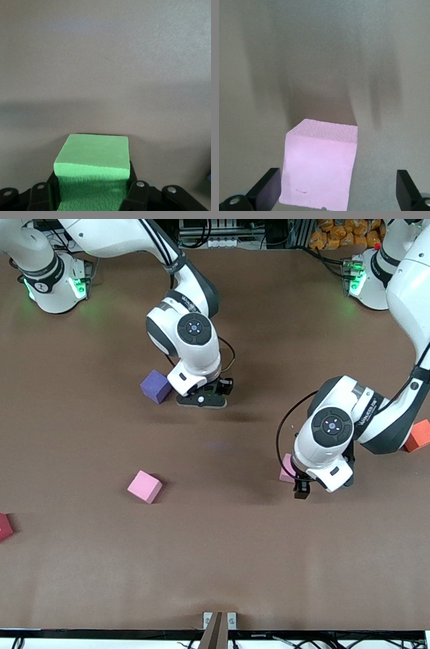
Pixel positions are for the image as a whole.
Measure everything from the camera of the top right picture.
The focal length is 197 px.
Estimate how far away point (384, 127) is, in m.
0.214
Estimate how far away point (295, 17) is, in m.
0.204
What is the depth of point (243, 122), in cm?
22.0
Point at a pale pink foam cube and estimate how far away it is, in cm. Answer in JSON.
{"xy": [320, 171], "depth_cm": 16.4}
